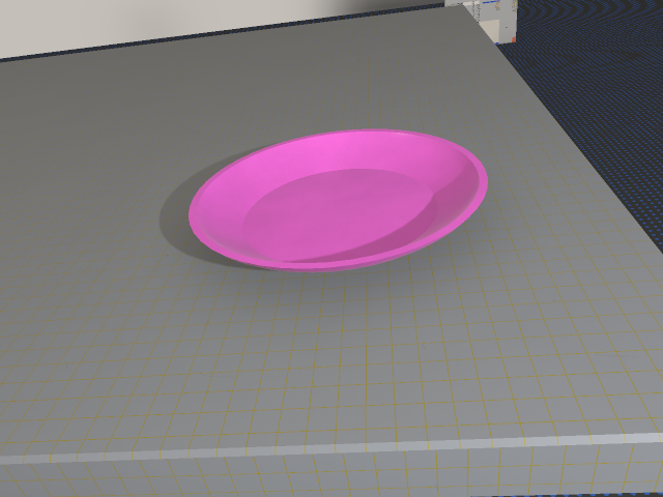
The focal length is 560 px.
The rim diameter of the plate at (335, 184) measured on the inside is 152 millimeters.
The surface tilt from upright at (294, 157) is 53 deg.
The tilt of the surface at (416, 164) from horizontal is 34 deg.
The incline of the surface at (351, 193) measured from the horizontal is 0 deg.
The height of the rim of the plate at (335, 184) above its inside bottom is 17 millimeters.
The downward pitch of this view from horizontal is 32 deg.
